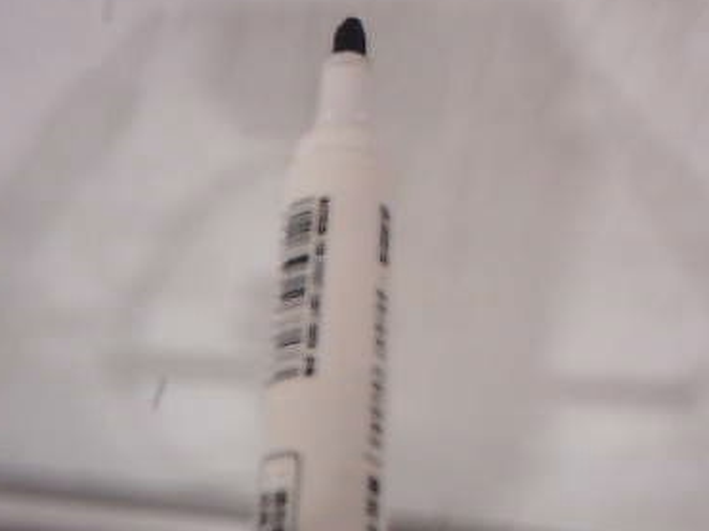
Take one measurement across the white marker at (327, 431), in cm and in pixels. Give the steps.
Physical size ≈ 1.3 cm
Edges: (264, 429), (385, 433)
Apparent size = √((385 − 264)² + (433 − 429)²) = 121 px
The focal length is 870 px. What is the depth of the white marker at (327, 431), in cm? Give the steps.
Depth = focal length × physical size / apparent size = 870 × 1.3 / 121 = 9.3 cm
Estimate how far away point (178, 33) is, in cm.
19.2
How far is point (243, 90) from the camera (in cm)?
20.2
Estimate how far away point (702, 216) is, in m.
0.218
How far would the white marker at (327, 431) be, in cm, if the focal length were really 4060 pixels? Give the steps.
Depth = focal length × physical size / apparent size = 4060 × 1.3 / 121 = 43.6 cm
